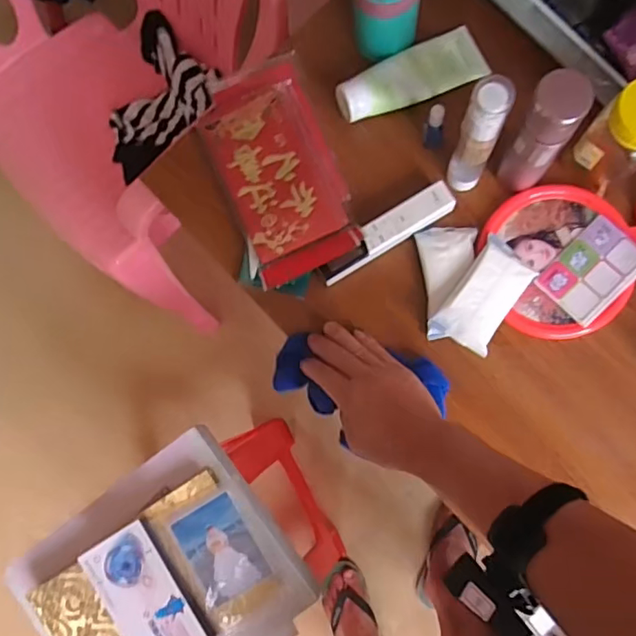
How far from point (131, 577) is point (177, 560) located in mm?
59

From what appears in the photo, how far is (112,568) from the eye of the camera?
706 mm

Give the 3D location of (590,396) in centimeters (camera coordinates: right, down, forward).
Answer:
(27.0, 7.8, 52.7)

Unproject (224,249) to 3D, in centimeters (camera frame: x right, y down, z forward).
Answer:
(-9.6, -7.0, 58.7)

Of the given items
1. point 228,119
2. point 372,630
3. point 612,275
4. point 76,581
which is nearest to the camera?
point 612,275

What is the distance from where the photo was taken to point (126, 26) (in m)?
1.025

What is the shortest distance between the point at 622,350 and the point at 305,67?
433 millimetres

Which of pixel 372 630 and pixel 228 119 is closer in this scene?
pixel 228 119

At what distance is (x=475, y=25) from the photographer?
59.1 cm

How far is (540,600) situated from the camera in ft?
1.141

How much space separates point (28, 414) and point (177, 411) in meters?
0.654

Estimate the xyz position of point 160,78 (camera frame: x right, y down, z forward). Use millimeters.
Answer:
(-278, -425, 1038)

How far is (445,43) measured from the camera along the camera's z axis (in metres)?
0.584

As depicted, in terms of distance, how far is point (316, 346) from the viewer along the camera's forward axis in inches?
21.09

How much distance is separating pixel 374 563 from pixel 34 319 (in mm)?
1272

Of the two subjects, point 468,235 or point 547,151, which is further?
point 468,235

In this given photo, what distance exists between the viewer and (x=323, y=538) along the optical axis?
3.599 ft

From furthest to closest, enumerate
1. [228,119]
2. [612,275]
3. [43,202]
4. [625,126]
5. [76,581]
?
[43,202] → [76,581] → [228,119] → [612,275] → [625,126]

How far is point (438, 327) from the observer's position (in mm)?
527

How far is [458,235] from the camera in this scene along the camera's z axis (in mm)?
549

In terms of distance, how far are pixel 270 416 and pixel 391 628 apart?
53.5 centimetres

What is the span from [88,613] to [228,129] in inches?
25.10

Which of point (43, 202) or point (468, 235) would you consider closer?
point (468, 235)
